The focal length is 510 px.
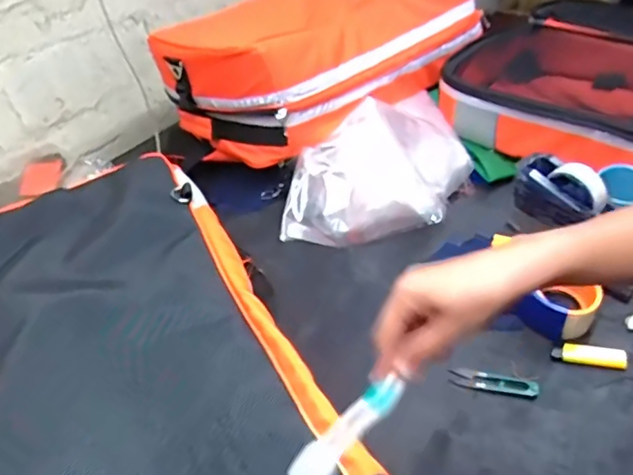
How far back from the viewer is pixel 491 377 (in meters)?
0.589

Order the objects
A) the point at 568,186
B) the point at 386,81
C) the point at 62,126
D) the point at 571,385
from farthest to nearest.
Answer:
the point at 62,126 → the point at 386,81 → the point at 568,186 → the point at 571,385

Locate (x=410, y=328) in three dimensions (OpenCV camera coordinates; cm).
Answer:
(6.7, 6.5, 35.8)

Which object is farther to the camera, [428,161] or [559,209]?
[428,161]

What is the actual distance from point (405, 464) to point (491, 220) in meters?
0.392

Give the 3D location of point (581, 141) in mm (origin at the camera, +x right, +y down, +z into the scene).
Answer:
(419, -153, 776)

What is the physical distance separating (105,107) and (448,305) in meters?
1.073

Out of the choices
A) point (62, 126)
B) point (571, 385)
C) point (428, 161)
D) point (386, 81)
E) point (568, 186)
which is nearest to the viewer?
point (571, 385)

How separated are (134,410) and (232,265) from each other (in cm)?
17.0

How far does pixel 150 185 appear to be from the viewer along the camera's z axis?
25.04 inches

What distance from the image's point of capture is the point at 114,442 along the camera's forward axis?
37.9cm

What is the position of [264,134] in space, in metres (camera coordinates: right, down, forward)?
(-0.092, -0.183, 0.913)

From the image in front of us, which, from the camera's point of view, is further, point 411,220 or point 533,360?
point 411,220

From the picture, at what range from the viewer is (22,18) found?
1.003 m

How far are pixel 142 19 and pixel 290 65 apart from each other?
17.21 inches

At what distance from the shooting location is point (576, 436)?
519mm

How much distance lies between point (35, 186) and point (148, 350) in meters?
0.700

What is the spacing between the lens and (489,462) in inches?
20.48

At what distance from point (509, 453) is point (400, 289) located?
0.971 feet

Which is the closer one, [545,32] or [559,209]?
[559,209]

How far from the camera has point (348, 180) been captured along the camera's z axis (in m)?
0.850

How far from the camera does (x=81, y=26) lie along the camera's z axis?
108.9 centimetres

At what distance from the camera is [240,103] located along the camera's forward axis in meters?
0.872
